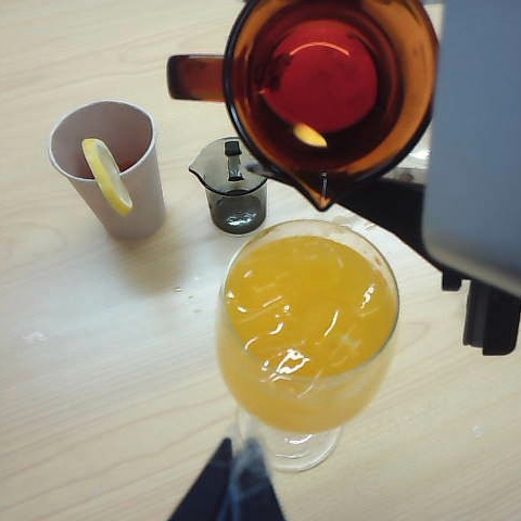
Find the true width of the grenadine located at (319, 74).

3.4cm.

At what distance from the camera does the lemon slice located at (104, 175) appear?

30.5cm.

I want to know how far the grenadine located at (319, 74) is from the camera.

15.5cm.

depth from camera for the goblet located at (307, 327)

16.8cm.

